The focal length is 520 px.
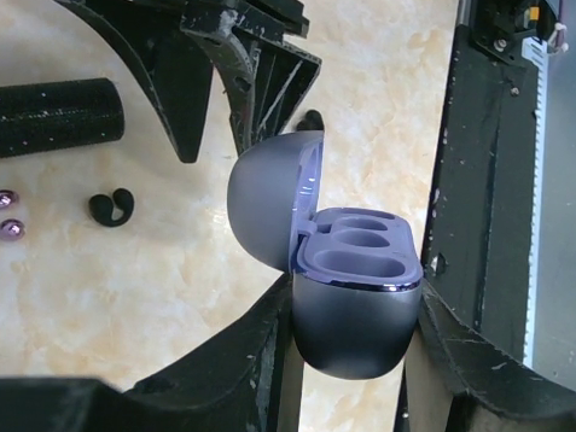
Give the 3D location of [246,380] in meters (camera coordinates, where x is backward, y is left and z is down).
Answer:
(-0.078, 0.006, 0.024)

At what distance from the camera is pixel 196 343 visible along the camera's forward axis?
0.341 m

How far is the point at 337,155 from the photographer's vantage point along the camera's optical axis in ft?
1.398

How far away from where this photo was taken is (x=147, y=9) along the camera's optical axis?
0.851 ft

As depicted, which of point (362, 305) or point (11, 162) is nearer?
point (362, 305)

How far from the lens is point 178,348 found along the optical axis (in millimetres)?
335

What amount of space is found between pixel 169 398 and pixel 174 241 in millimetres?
292

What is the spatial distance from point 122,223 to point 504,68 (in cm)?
42.3

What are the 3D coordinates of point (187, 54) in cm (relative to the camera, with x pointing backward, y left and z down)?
(-28.8, 5.3, -8.6)

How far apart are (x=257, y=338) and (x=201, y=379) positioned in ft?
0.066

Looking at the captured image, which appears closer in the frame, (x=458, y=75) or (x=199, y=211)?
(x=199, y=211)

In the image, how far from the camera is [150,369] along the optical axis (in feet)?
1.068

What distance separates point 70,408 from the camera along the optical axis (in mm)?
35

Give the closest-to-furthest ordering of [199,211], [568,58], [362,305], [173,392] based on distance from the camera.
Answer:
[173,392], [362,305], [199,211], [568,58]

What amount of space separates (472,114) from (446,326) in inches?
17.71

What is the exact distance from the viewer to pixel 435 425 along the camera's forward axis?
0.229ft

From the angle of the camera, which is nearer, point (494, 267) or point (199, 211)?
point (199, 211)

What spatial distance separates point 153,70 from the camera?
0.277 m

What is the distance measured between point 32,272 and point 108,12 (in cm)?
15.5

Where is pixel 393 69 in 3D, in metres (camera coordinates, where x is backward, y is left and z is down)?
(-0.480, -0.099, -0.137)

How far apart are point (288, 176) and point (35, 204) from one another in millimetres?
267

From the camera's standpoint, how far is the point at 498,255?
1.513 feet

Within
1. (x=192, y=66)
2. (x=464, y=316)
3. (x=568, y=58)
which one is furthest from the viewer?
(x=568, y=58)
